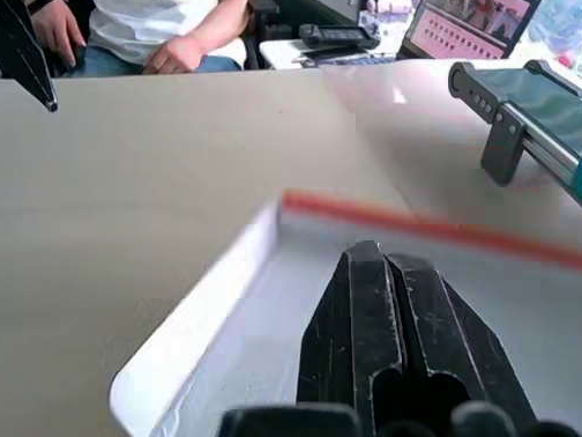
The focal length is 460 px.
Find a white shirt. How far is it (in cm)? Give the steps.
Pixel: (149, 5)
Opposite edges: (91, 15), (207, 15)
Span in the image = 207 − 91 = 116 px
True span ≈ 24.9 cm
Distance from the camera = focal length × true span ÷ span in the image = 460 × 24.9 ÷ 116 = 98.7 cm
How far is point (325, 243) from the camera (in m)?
0.322
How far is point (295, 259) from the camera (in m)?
0.306
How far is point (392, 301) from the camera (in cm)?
7.4
